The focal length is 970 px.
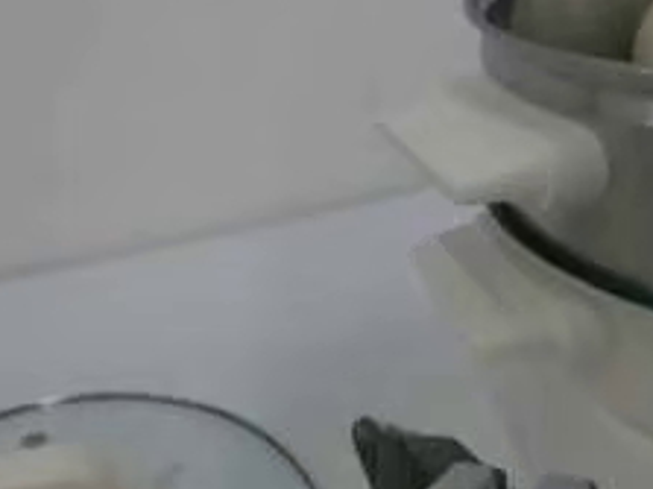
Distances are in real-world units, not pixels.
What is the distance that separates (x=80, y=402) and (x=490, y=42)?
12.98 inches

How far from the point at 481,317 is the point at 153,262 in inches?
15.74

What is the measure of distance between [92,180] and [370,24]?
0.225 meters

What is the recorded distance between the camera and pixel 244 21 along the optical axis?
66.0 centimetres

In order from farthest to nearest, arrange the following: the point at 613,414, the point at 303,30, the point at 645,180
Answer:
the point at 303,30 → the point at 613,414 → the point at 645,180

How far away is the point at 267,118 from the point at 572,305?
39.4 centimetres

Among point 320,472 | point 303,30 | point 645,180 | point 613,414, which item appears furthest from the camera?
point 303,30

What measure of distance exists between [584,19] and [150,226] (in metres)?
0.371

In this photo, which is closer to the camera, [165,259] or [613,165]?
[613,165]

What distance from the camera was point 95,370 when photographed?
1.921ft

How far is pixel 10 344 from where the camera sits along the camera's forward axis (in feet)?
2.062

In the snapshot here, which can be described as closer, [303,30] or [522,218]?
[522,218]

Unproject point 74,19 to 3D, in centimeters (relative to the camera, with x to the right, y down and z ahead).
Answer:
(-17.2, -15.5, 64.0)

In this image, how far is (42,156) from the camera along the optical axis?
0.678 metres

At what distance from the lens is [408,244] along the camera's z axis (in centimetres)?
67.2

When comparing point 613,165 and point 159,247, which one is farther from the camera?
point 159,247

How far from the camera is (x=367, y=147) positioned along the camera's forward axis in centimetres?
71.2

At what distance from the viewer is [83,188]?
2.273 ft

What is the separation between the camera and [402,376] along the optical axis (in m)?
0.541

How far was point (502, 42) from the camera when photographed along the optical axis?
13.14 inches

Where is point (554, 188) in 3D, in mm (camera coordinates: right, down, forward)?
(65, -17, 306)

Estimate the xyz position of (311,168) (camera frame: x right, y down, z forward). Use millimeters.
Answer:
(-13, -55, 712)

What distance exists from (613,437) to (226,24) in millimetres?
406
